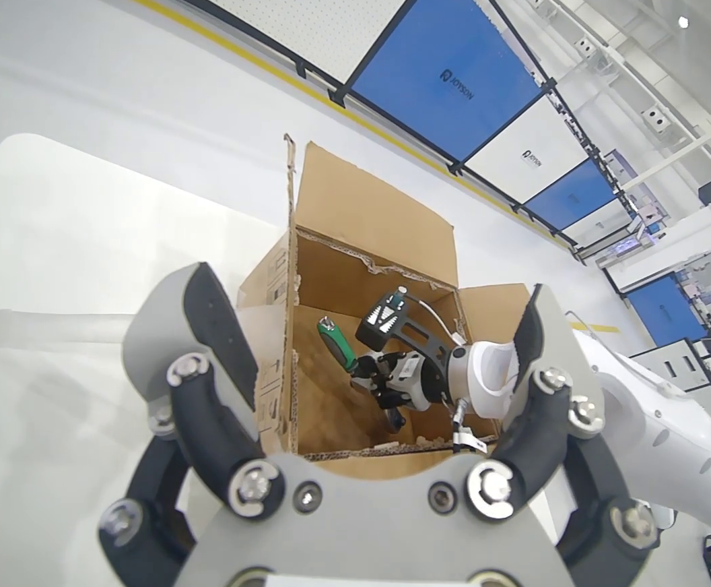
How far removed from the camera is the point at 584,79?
4725 millimetres

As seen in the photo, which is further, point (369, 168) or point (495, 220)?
point (495, 220)

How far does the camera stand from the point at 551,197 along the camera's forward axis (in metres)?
3.79

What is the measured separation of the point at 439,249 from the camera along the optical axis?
0.52m

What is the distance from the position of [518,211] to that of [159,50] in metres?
4.03

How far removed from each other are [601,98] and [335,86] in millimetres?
5486

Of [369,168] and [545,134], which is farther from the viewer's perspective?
[545,134]

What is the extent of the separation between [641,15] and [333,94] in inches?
258.09

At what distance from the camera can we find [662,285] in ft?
17.25

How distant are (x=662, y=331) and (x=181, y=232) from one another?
7415 mm

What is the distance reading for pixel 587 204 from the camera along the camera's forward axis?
158.95 inches

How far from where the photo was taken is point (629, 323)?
517.0 cm

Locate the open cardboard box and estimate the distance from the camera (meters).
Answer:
(368, 232), 0.430 meters

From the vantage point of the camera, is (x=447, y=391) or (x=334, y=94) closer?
(x=447, y=391)

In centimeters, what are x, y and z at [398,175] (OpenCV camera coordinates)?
(32.8, -90.0, 238.7)

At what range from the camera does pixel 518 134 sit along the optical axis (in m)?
2.85

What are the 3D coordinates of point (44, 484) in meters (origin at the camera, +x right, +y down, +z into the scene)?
(-0.263, 0.161, 0.274)

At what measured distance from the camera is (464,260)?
242.0 cm
